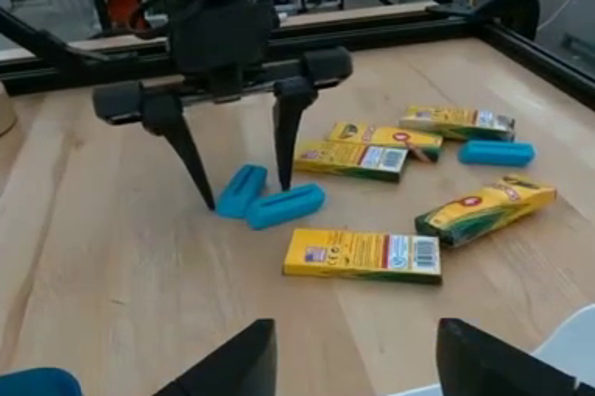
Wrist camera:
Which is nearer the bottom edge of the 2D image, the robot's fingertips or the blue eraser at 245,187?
the robot's fingertips
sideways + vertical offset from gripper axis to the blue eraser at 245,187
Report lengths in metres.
left: 0.058, down: 0.032
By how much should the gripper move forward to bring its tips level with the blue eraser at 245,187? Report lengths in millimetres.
277
